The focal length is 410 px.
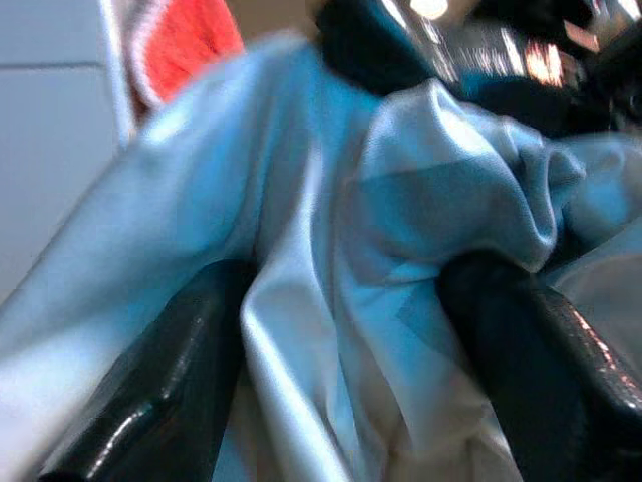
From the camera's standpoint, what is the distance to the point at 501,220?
0.261 feet

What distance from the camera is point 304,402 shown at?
0.237 feet

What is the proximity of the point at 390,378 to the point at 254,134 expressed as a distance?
59mm

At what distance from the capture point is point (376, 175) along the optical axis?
7.9 centimetres

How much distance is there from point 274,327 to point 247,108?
0.048m

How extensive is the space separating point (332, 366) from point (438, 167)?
43 mm

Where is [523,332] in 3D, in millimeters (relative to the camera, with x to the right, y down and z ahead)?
(34, 16, 70)

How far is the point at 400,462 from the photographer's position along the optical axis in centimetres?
8.9

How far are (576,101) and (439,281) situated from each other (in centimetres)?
6.9

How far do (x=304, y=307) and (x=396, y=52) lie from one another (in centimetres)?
5.5

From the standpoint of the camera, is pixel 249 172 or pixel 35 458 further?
pixel 249 172

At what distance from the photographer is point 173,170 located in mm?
83

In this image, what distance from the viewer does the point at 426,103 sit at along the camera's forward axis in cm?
7.6

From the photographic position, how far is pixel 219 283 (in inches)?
3.25

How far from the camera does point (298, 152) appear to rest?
85mm

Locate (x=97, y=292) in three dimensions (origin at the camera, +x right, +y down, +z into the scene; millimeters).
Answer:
(-45, 10, 80)

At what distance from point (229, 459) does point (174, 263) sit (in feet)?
0.134

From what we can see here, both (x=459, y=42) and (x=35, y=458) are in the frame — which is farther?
(x=459, y=42)

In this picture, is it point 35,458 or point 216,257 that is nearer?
point 35,458

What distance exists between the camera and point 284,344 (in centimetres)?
7.7

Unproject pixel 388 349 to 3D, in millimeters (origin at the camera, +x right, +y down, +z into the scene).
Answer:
(13, 22, 84)
